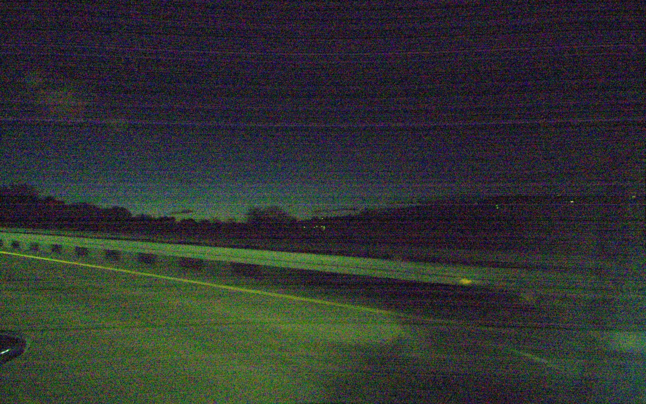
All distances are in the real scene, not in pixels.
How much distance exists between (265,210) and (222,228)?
9641 mm

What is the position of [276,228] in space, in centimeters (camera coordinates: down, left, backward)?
(256, 608, -4263)

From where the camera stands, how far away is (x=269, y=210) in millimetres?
45442

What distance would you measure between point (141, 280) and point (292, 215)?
40.9 metres

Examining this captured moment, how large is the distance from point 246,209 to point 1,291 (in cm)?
3913

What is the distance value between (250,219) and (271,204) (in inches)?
139

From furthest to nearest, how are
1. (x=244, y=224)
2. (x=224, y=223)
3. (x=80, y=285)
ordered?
(x=244, y=224)
(x=224, y=223)
(x=80, y=285)

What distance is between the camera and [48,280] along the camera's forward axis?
24.0 feet

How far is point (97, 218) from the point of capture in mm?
30885

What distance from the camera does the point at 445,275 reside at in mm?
56193

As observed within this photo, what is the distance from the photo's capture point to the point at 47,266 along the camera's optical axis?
9.14m

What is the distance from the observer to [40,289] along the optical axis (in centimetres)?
649

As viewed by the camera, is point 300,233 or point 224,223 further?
point 300,233

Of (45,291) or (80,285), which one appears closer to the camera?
(45,291)

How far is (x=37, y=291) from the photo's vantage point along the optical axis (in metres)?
6.34

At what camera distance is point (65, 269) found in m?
8.76

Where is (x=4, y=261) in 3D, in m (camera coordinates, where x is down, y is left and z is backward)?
(1.58, 9.85, -10.22)

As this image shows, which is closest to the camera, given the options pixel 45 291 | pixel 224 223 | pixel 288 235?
pixel 45 291

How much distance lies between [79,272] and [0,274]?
187cm

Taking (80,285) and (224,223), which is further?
(224,223)

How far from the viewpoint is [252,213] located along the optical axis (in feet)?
147

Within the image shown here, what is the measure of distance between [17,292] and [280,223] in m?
35.8

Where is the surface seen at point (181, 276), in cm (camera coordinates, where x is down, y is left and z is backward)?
(153, 331, -771)
